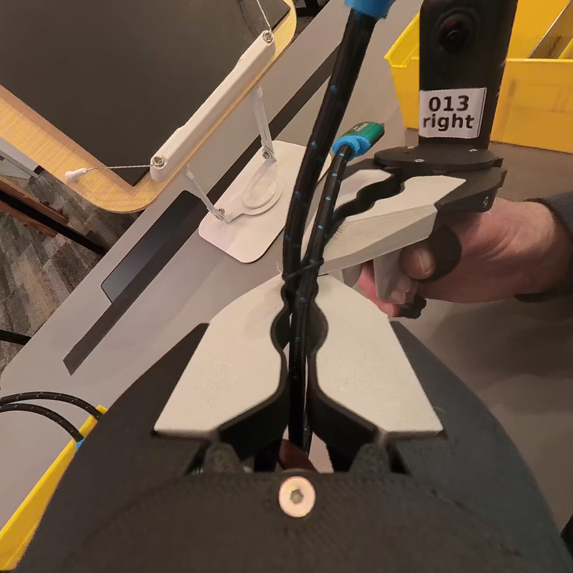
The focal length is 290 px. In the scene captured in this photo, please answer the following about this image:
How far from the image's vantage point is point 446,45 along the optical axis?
16.1 centimetres

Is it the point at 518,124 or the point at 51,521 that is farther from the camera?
the point at 518,124

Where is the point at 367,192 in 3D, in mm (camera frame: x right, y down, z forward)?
(43, -49, 154)

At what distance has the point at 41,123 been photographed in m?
0.311

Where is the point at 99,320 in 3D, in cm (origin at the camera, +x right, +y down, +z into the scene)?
(-34.0, 6.3, 54.4)

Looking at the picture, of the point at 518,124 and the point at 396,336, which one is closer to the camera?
the point at 396,336

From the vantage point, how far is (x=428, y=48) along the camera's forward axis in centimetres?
16.8

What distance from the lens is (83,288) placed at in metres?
0.614

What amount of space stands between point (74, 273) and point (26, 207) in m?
0.547

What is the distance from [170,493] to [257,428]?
0.075 ft

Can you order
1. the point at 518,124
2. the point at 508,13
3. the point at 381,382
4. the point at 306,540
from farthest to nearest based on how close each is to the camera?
the point at 518,124
the point at 508,13
the point at 381,382
the point at 306,540

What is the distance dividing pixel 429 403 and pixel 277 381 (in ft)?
0.121

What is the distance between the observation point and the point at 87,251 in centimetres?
210.2

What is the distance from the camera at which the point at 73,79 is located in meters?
0.315

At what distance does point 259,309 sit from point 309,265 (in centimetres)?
2.5

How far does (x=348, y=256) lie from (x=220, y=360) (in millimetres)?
66

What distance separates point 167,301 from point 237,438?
1.518 ft

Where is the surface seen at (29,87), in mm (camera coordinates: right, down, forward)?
(-253, -196, 308)

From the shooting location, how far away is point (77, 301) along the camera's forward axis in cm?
60.3

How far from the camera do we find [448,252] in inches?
6.13

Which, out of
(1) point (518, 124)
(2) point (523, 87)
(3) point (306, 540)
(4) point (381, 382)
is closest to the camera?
(3) point (306, 540)

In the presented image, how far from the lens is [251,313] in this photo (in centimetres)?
9.9
